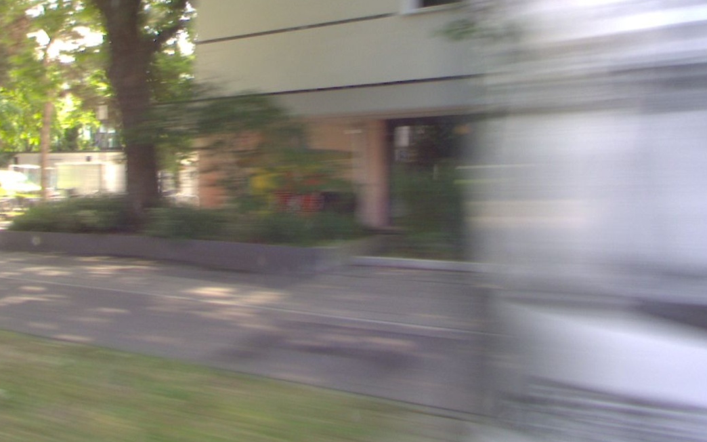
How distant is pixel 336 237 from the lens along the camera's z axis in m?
9.75

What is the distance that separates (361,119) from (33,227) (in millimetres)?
7875

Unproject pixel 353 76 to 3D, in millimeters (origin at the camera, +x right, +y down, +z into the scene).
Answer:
(-45, -3311, 16030)

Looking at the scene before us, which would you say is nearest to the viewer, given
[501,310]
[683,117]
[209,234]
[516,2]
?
[683,117]

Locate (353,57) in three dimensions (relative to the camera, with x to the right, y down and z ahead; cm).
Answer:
(-5, -376, 1600)

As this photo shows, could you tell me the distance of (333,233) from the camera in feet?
31.9

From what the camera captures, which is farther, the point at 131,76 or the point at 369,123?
the point at 369,123

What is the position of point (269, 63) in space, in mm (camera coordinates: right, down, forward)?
(-2161, -3894, 16910)

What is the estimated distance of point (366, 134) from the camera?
628 inches

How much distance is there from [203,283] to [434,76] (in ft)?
29.7

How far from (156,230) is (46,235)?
99.6 inches

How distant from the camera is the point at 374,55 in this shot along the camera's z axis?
15.8 meters

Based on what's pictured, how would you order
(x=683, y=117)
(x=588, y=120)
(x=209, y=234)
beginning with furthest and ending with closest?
(x=209, y=234), (x=588, y=120), (x=683, y=117)

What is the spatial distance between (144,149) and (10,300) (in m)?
4.54

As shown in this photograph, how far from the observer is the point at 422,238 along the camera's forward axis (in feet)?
31.1

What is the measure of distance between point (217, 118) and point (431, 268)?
3.53 metres

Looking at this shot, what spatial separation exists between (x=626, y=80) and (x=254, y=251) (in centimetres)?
759

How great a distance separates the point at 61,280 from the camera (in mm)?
7977

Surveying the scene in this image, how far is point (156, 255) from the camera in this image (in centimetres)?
983

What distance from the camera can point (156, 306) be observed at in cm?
669

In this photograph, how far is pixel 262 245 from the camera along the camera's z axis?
9101 mm

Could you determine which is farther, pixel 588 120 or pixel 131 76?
pixel 131 76

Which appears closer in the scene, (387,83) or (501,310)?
(501,310)
